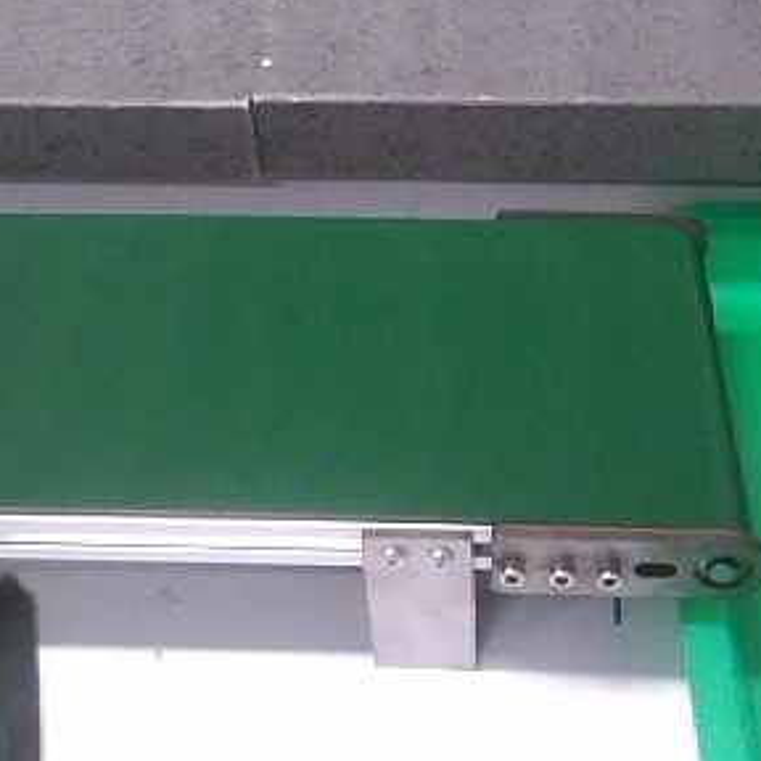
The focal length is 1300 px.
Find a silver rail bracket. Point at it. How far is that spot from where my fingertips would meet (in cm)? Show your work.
Where the fingertips would meet: pixel (444, 609), depth ≈ 11.7 cm
Silver rail bracket: pixel (424, 606), depth ≈ 40.7 cm
Forward = object depth - fingertip depth = 40.7 - 11.7 = 29.0 cm
Right of the fingertips ≈ 0.1 cm
Down from the fingertips ≈ 7.9 cm
Total distance = sqrt(forward^2 + right^2 + down^2) = sqrt(29.0^2 + 0.1^2 + 7.9^2) = 30.1 cm
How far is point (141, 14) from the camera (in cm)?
58.8
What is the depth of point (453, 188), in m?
0.550
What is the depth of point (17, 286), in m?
0.478
